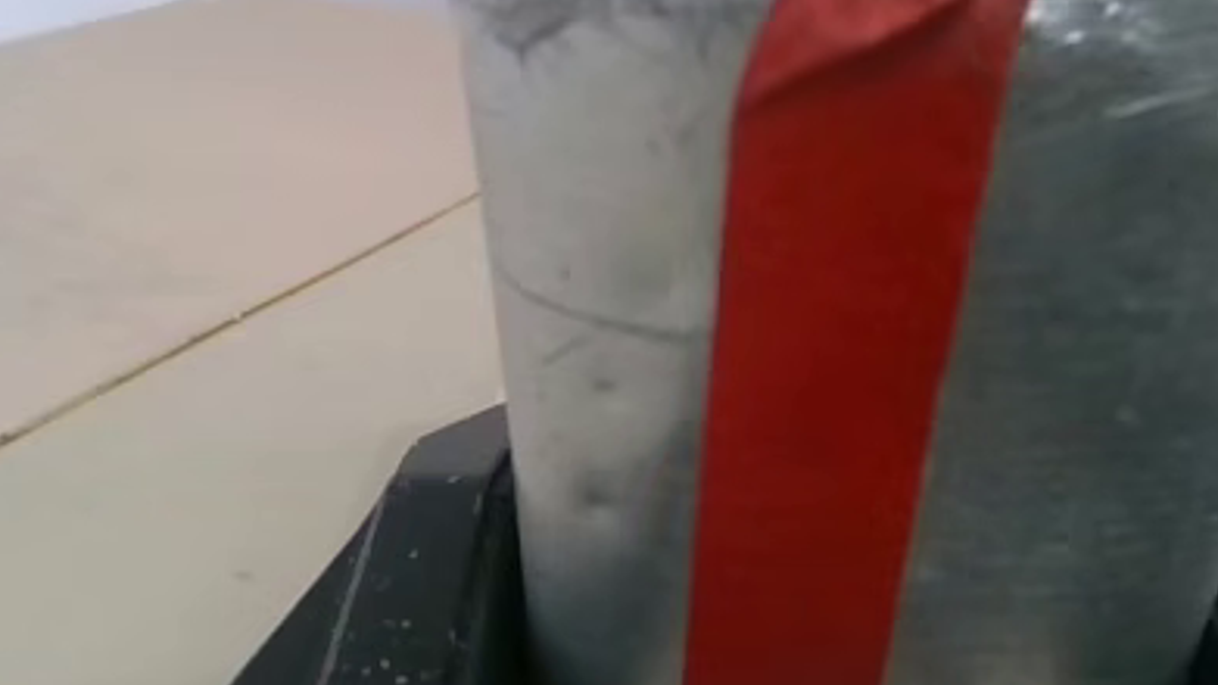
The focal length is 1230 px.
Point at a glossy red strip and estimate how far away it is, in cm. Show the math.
Pixel: (842, 527)
Opposite edges: (701, 463), (915, 507)
Span in pixels = sqrt((915 - 701)^2 + (507 - 463)^2) = 218 px
Real span: about 1.0 cm
Distance from the camera = focal length * real span / span in pixels = 1230 * 1.0 / 218 = 5.6 cm
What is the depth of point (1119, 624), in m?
0.063
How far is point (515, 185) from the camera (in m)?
0.061
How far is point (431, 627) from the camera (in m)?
0.067
